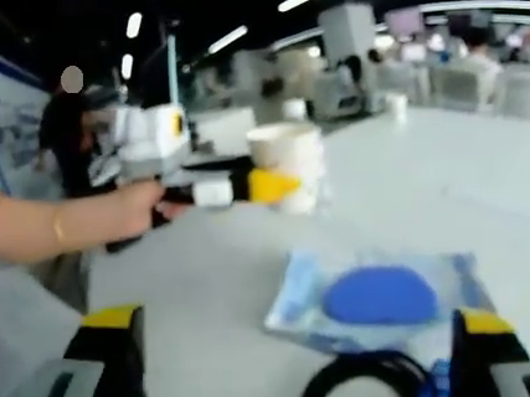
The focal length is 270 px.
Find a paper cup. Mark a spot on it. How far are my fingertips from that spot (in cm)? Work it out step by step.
Where the fingertips would meet: pixel (314, 302), depth ≈ 12.8 cm
Paper cup: pixel (286, 147), depth ≈ 23.7 cm
Ahead = object depth - fingertip depth = 23.7 - 12.8 = 10.9 cm
Right of the fingertips ≈ -1.7 cm
Down from the fingertips ≈ -9.9 cm
Total distance = sqrt(ahead^2 + right^2 + down^2) = sqrt(10.9^2 + (-1.7)^2 + (-9.9)^2) = 14.8 cm
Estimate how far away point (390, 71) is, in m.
2.40
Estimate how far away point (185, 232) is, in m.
0.46
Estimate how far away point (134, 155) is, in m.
0.22
